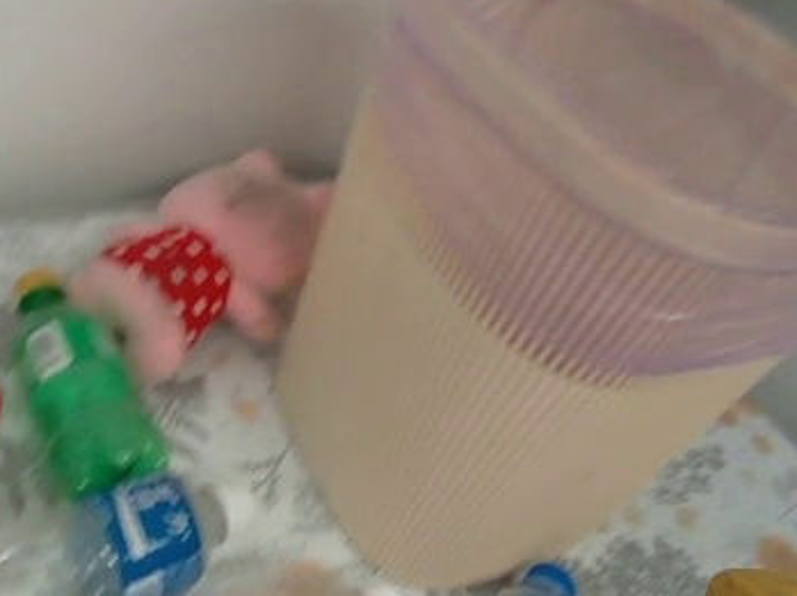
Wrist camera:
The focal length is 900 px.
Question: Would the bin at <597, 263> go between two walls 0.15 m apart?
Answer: No.

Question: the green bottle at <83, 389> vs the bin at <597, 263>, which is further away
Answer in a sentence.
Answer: In terms of distance to the camera, between the green bottle at <83, 389> and the bin at <597, 263> the larger belongs to the green bottle.

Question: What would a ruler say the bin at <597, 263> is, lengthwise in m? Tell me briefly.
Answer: End to end, the bin at <597, 263> spans about 0.362 m.

